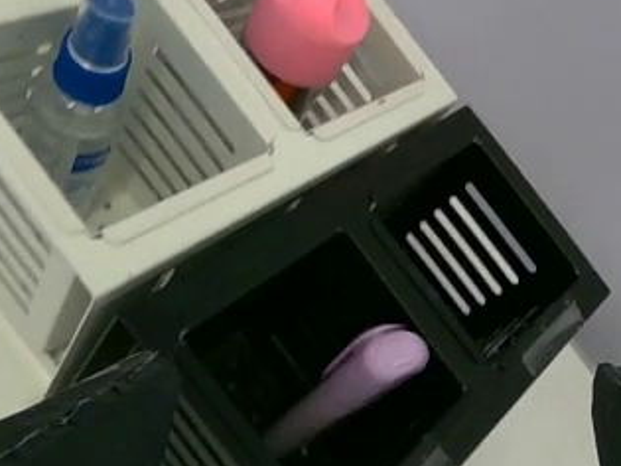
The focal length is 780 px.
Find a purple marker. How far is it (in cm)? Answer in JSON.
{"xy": [391, 352], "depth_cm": 26.2}
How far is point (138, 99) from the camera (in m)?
0.309
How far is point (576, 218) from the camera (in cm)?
51.2
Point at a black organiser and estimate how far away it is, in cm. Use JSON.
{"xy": [430, 235], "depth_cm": 37.9}
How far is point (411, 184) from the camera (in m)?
0.310
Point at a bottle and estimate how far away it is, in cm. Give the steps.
Pixel: (75, 127)
Edge pixels: (35, 86), (117, 101)
Apparent span = sqrt((117 - 35)**2 + (101 - 86)**2) = 83 px
True span ~ 2.6 cm
Depth = focal length * true span / apparent span = 780 * 2.6 / 83 = 24.4 cm
